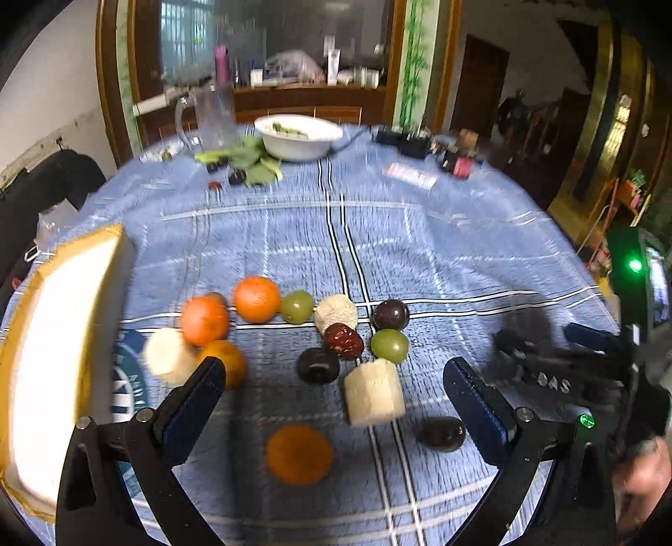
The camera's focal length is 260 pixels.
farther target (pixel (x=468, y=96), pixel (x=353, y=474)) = pixel (x=468, y=96)
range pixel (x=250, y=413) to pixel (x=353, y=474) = 7.5 cm
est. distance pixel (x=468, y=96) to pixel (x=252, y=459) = 498.5 cm
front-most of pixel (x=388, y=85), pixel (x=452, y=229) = pixel (x=452, y=229)
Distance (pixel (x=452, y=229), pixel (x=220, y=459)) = 32.7 cm
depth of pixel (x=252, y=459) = 12.4 cm
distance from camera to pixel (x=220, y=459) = 12.0 cm
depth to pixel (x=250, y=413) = 14.5 cm
